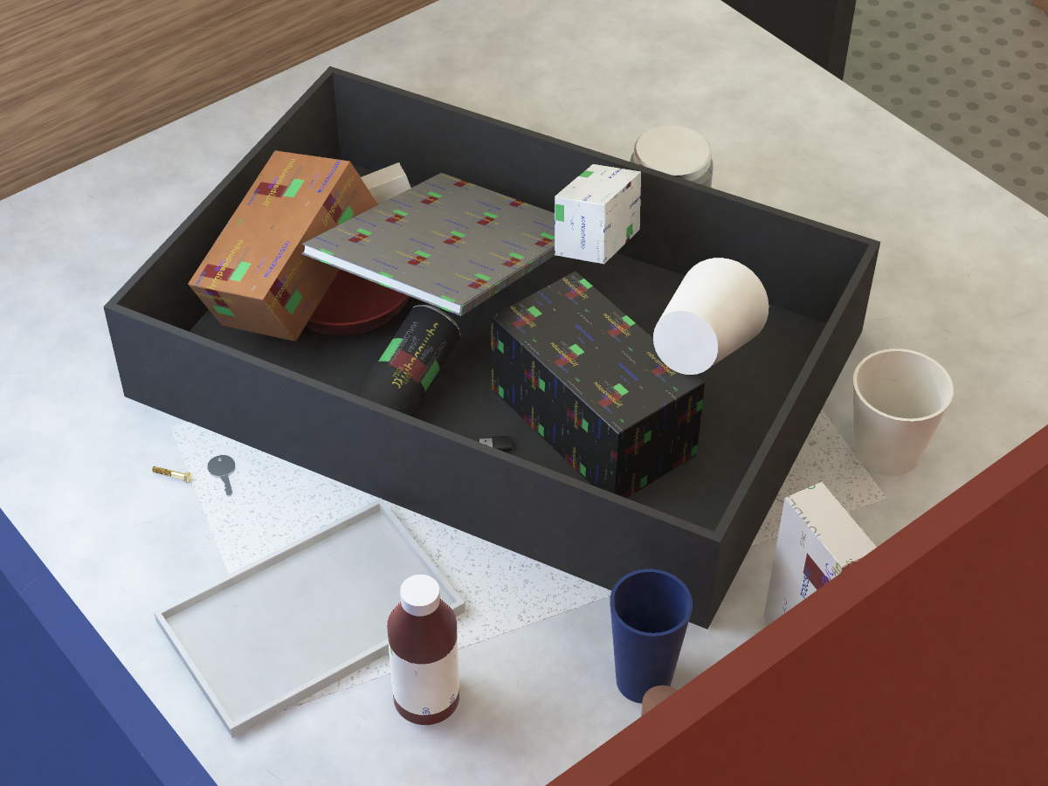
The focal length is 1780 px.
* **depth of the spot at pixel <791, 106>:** 2.00m
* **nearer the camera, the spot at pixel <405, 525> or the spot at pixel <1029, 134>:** the spot at pixel <405, 525>
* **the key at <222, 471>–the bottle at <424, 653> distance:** 0.35m
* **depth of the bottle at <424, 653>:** 1.37m
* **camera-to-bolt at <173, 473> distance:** 1.62m
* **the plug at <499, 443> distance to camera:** 1.64m
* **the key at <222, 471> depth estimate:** 1.63m
